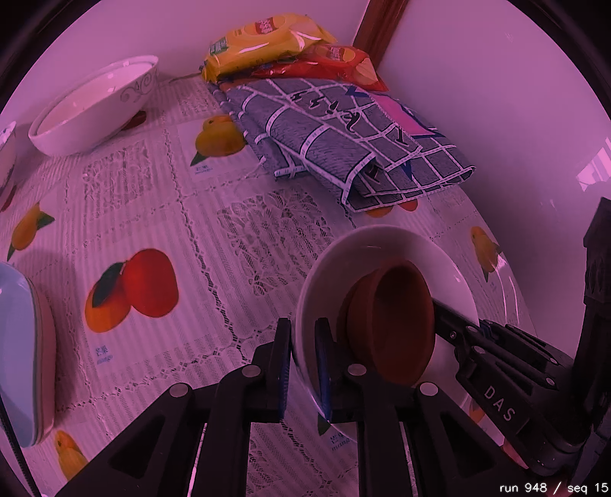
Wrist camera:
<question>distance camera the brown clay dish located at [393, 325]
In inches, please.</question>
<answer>approximately 4.9 inches</answer>
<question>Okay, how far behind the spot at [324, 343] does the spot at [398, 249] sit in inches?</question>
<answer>approximately 1.6 inches</answer>
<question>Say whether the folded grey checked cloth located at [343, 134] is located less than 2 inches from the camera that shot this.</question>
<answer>no</answer>
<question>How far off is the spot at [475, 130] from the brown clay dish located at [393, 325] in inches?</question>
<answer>approximately 16.8 inches</answer>
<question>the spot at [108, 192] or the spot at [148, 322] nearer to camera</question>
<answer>the spot at [148, 322]</answer>
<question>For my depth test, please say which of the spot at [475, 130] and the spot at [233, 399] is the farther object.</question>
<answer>the spot at [475, 130]</answer>
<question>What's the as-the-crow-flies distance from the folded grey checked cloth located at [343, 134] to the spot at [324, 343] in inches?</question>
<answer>approximately 5.6 inches</answer>
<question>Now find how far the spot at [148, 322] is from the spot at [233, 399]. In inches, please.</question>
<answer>approximately 4.2 inches</answer>
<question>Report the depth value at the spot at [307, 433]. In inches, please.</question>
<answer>approximately 4.9 inches</answer>
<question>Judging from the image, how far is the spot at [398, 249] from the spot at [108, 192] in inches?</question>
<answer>approximately 9.6 inches</answer>
